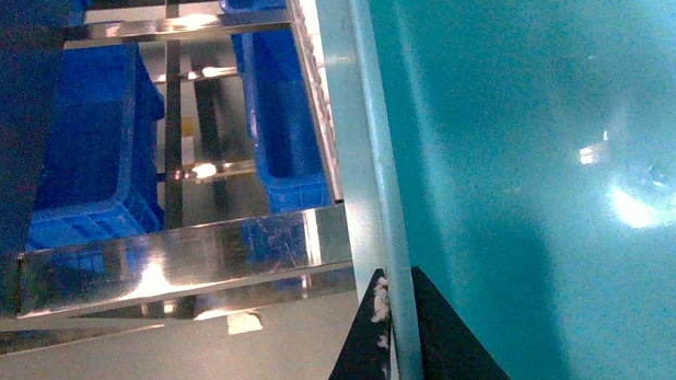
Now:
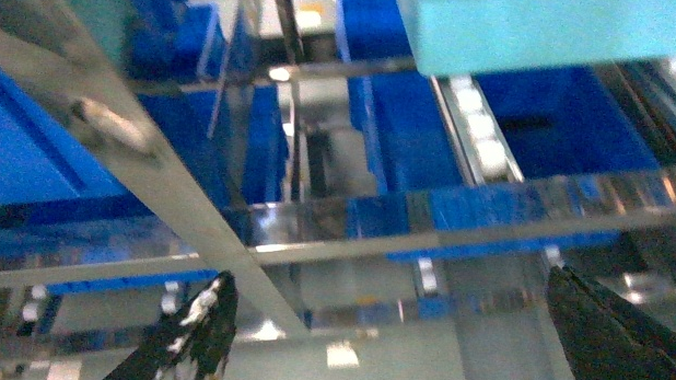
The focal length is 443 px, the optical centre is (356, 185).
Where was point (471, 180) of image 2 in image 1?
[332, 189]
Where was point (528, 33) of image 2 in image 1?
out of view
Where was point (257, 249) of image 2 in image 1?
[21, 321]
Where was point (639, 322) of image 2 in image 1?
on the gripper
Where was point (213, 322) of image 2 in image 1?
on the gripper
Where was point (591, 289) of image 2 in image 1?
on the gripper
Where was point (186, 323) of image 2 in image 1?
on the gripper
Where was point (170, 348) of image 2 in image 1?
on the gripper
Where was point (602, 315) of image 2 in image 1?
on the gripper
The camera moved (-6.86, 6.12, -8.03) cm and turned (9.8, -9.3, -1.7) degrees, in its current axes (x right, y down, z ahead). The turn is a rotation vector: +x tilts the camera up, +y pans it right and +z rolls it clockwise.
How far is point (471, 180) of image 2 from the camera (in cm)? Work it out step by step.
Match in image 1: (332, 189)
Lens distortion: small
Without the rotation = (332, 189) rotated by (-9.8, 9.3, 1.7) degrees = (403, 266)
Disparity in y = 266 - 180 = 86 px
Pixels from centre = 266 - 185 = 81 px
Depth = (focal length * move down - pixels from centre * move ahead) / disparity = (443 * 6.12 - 81 * (-8.03)) / 86 = (2711.16 - (-650.43)) / 86 = 3361.59 / 86 = 39.1 cm
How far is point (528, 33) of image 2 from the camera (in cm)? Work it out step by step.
Match in image 1: out of view, so can't triangulate
Depth ≈ 41.1 cm
